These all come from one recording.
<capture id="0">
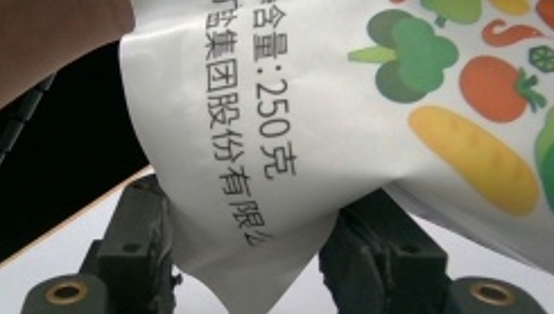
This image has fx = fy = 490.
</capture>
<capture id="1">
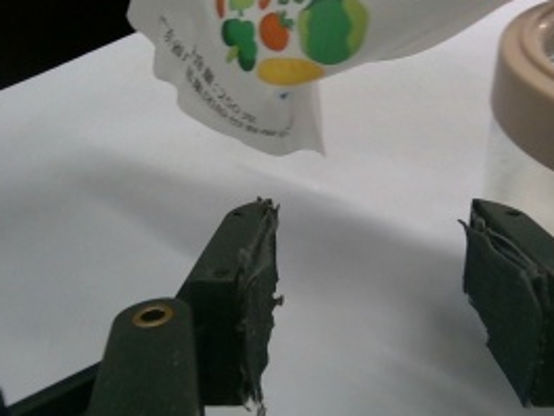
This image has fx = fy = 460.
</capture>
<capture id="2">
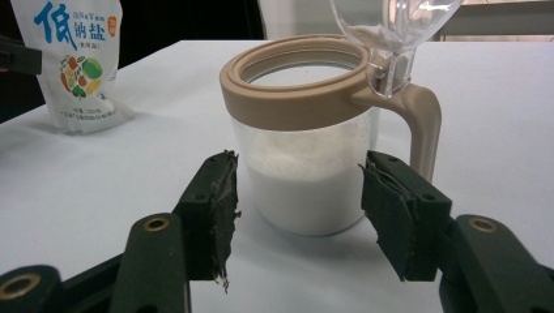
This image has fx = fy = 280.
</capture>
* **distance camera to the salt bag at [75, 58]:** 0.278 metres.
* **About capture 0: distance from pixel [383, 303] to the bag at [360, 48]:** 0.042 metres.
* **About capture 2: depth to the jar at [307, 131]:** 0.119 metres.
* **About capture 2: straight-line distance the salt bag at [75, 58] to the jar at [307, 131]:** 0.279 metres.
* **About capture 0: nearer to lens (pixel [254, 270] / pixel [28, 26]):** Pixel [254, 270].
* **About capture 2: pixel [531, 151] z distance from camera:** 0.195 metres.
